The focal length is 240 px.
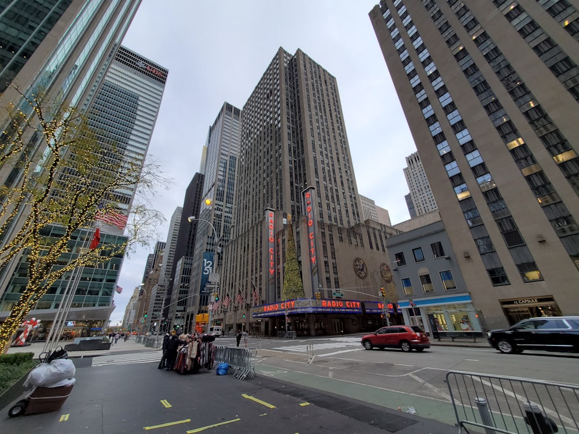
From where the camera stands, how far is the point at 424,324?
29.0 m

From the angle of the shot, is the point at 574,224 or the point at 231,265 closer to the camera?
the point at 574,224

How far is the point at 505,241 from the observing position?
84.1ft

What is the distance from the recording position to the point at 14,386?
6629 mm

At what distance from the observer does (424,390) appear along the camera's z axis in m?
7.52

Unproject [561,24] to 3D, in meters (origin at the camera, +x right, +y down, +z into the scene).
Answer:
(32.02, -22.63, 27.66)

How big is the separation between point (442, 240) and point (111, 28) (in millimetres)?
62183

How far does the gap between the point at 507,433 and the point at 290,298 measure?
138 ft

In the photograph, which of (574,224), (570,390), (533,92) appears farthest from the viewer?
(533,92)

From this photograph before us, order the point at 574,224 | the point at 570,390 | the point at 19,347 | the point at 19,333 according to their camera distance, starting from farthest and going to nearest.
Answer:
the point at 19,333
the point at 19,347
the point at 574,224
the point at 570,390

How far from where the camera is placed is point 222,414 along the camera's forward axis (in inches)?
228

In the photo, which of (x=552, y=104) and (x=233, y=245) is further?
(x=233, y=245)

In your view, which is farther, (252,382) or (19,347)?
(19,347)

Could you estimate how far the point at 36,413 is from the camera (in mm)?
5898

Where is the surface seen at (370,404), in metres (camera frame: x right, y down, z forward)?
(2.17, 5.06, 6.34)

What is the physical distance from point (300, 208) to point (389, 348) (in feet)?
162

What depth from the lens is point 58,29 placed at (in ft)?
68.3

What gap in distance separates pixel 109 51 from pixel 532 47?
67.6 m

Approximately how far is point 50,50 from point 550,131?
49.3 metres

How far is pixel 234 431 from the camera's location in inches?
189

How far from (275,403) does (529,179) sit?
113ft

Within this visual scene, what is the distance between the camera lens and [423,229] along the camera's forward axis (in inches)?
1244

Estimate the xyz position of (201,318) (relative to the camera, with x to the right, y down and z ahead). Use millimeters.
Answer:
(-8730, 10047, 23266)
